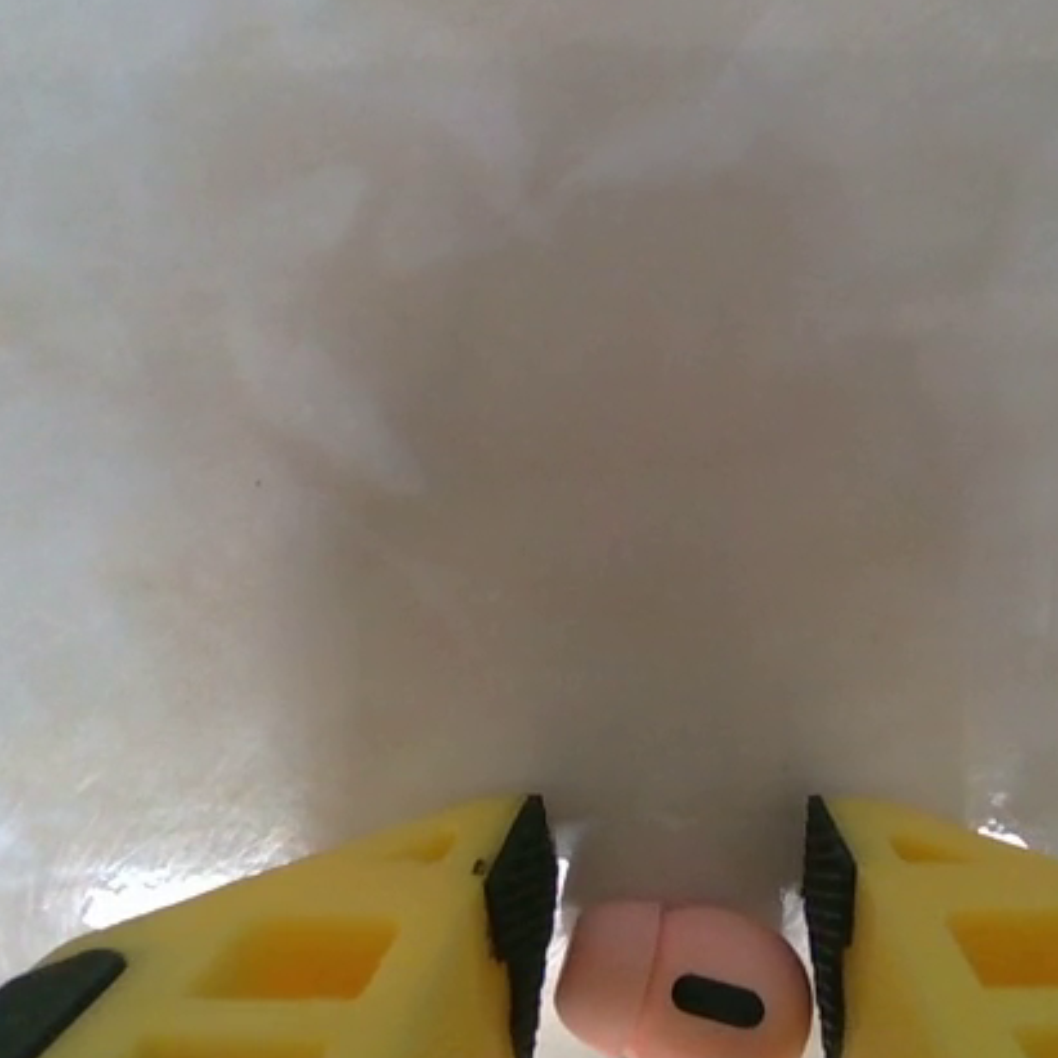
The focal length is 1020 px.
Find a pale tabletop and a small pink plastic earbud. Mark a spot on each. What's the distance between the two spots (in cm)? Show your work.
Pale tabletop: at (670, 351), depth ≈ 8.2 cm
Small pink plastic earbud: at (683, 1007), depth ≈ 8.6 cm
Difference in the image plane ≈ 5.6 cm
Depth difference = 8.6 - 8.2 = 0.4 cm
Distance = sqrt(difference in the image plane^2 + depth difference^2) = sqrt(5.6^2 + 0.4^2) = 5.6 cm
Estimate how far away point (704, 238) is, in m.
0.080
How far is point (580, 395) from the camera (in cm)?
8.2
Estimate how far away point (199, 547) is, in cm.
8.3
